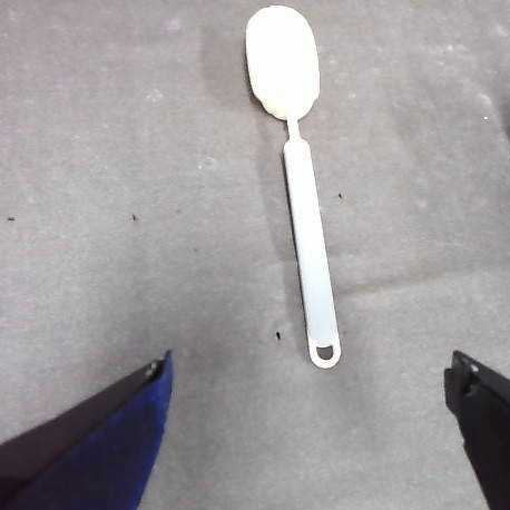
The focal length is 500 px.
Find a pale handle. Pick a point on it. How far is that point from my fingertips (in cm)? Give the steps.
Where the fingertips would meet: at (311, 370), depth ≈ 13.3 cm
Pale handle: at (321, 323), depth ≈ 31.1 cm
Forward = object depth - fingertip depth = 31.1 - 13.3 = 17.8 cm
Right of the fingertips ≈ 0.6 cm
Down from the fingertips ≈ 0.7 cm
Distance = sqrt(forward^2 + right^2 + down^2) = sqrt(17.8^2 + 0.6^2 + 0.7^2) = 17.8 cm
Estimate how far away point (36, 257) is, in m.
0.308
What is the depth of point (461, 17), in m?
0.512
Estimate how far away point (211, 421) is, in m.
0.284
